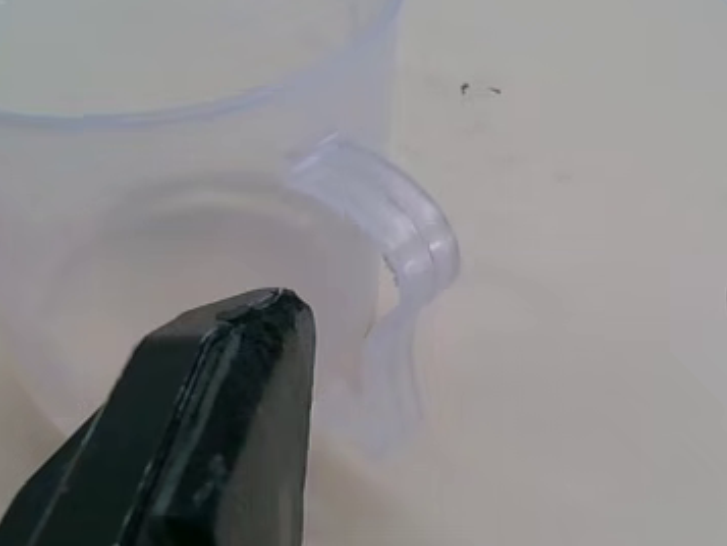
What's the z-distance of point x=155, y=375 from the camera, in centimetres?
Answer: 7.1
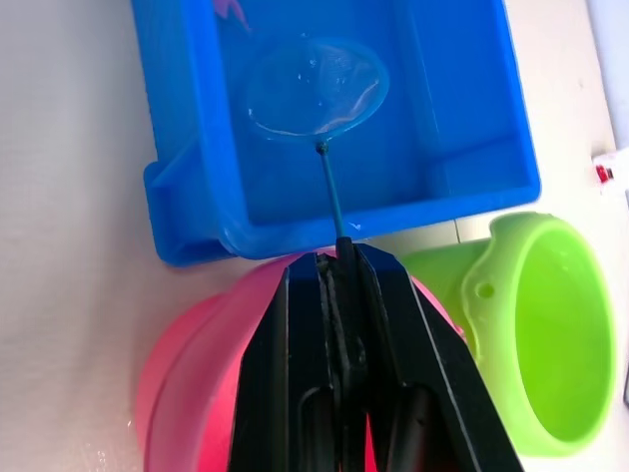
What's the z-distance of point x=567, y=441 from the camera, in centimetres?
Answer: 19.1
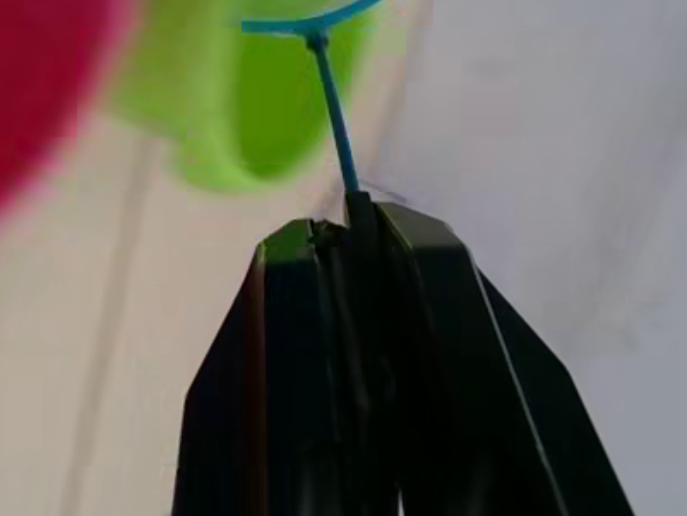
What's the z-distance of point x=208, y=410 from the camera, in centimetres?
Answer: 6.3
